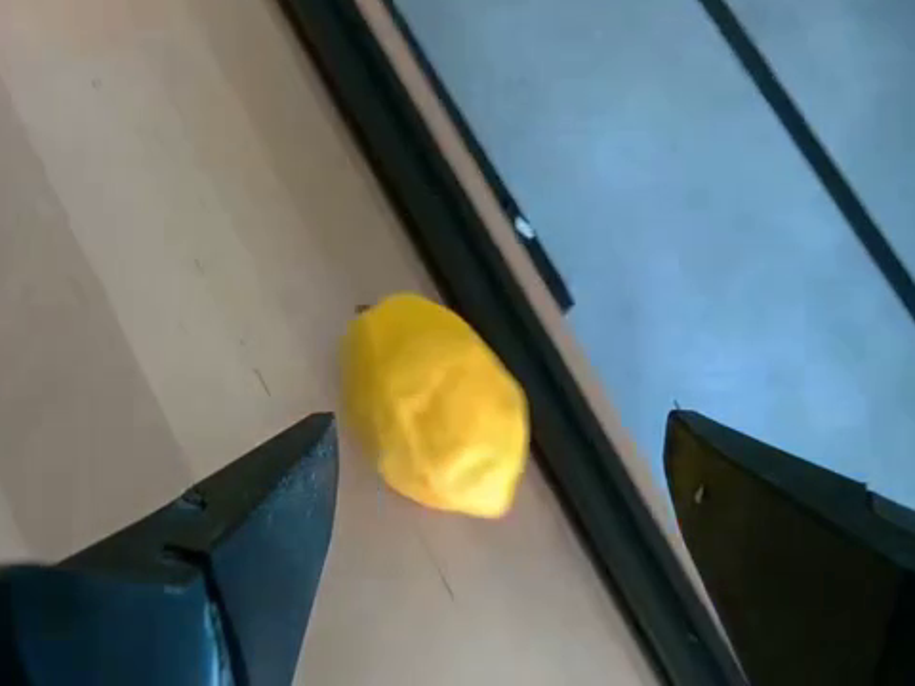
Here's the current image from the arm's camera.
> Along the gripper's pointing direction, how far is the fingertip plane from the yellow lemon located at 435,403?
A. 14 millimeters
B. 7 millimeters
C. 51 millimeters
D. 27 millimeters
C. 51 millimeters
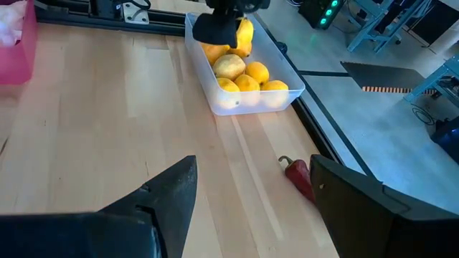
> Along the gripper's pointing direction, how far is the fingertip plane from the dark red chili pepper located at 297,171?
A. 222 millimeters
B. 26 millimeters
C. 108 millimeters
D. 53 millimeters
A. 222 millimeters
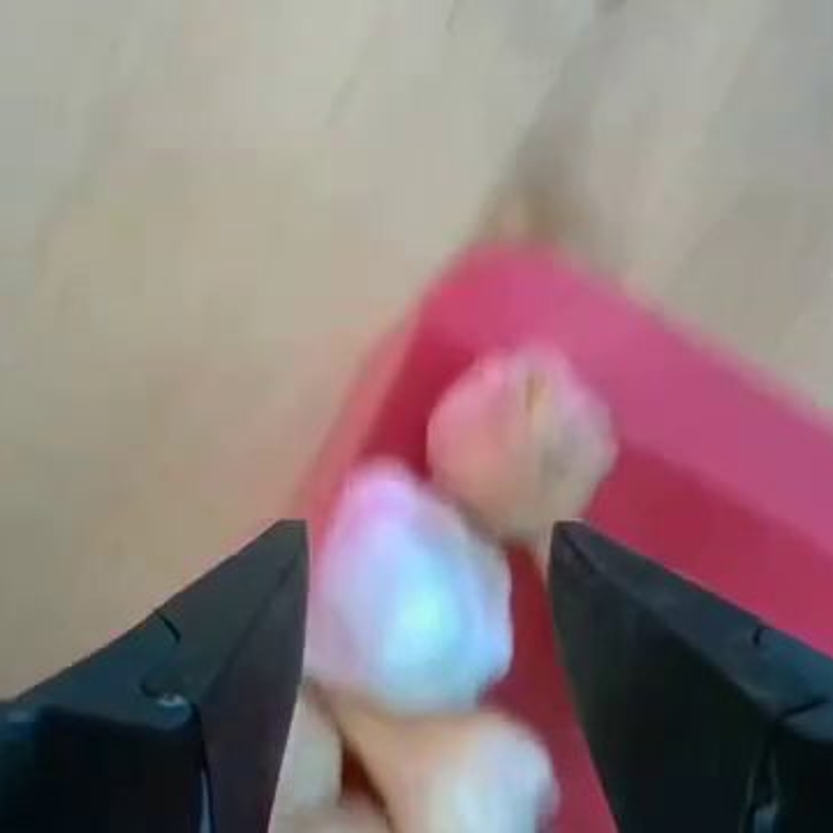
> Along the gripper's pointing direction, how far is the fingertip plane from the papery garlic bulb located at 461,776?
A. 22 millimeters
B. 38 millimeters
B. 38 millimeters
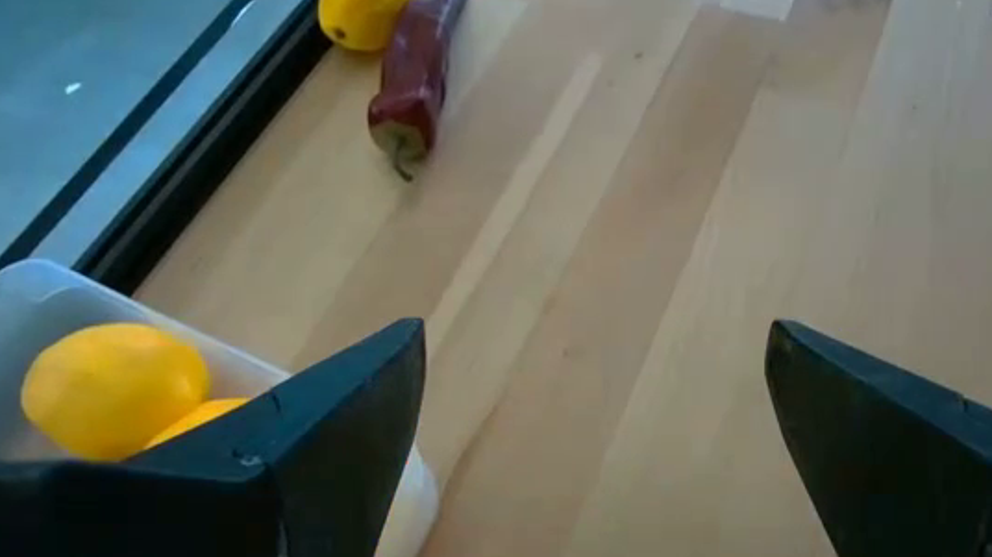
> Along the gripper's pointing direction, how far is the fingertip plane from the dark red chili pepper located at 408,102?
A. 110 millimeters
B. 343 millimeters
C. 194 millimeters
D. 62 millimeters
C. 194 millimeters
